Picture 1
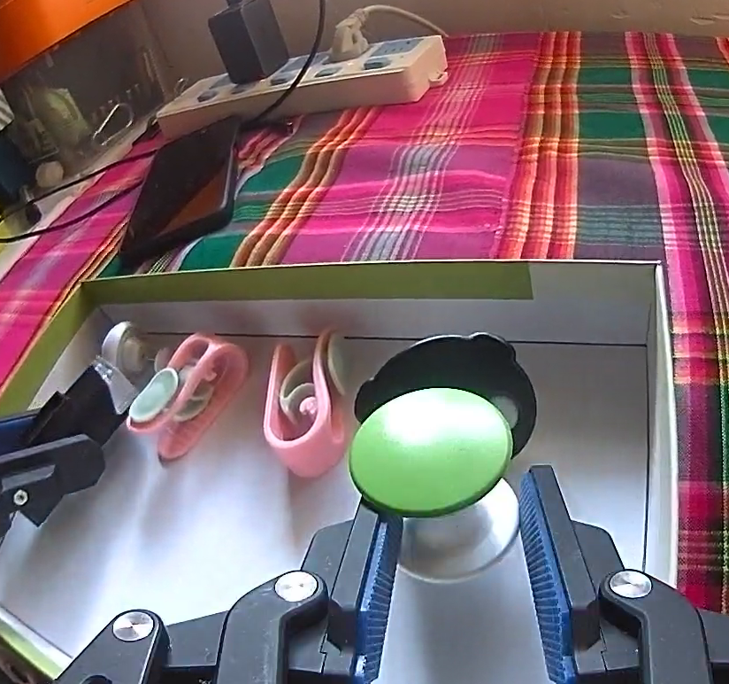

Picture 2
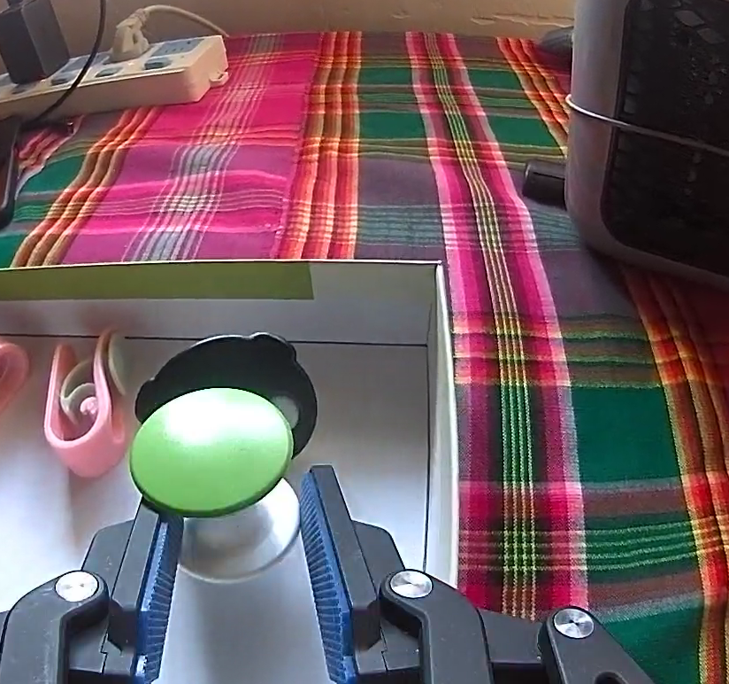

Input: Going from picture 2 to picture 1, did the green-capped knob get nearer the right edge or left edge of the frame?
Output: Right edge
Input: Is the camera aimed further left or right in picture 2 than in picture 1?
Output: Right
